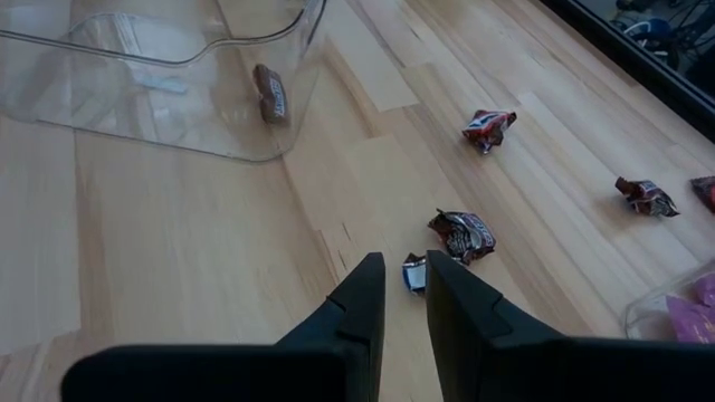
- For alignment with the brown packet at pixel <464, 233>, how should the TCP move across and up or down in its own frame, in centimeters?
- right by 5.4 centimeters, down by 4.3 centimeters
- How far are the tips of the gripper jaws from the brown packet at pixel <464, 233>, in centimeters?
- 13.3 centimeters
